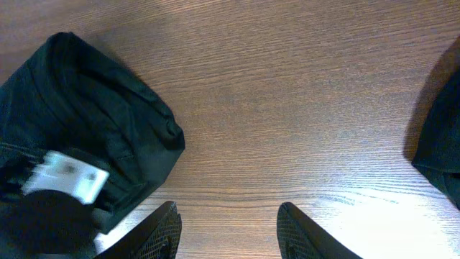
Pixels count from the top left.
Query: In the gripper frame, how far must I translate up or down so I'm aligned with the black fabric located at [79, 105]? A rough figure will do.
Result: 2 centimeters down
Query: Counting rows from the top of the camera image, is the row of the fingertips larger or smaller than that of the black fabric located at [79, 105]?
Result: larger
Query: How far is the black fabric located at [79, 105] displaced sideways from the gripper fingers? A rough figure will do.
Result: 19 centimeters left
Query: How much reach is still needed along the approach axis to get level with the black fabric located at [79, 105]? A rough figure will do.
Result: 20 centimeters
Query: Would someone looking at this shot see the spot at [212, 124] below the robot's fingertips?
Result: no
